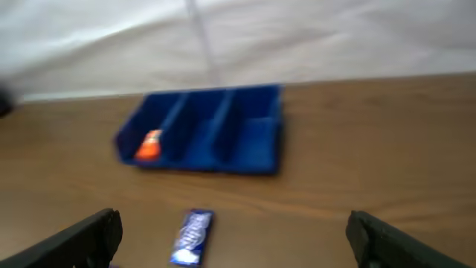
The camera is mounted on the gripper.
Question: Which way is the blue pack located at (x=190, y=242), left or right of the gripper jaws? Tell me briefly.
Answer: Looks like left.

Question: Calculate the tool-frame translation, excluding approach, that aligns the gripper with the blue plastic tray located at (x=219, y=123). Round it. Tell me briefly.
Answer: You'd move 3cm to the left and 10cm down.

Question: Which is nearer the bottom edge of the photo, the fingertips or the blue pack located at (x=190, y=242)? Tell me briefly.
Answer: The blue pack located at (x=190, y=242) is nearer the bottom of the photo than the fingertips.

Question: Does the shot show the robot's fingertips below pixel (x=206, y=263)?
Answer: No.

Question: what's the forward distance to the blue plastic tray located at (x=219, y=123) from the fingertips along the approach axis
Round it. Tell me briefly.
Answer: Estimated 29cm.

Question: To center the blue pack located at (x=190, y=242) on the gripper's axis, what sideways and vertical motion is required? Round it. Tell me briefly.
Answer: Move 7cm to the left and 21cm down.

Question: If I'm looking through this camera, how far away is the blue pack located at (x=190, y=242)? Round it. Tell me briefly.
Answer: That's 33cm.

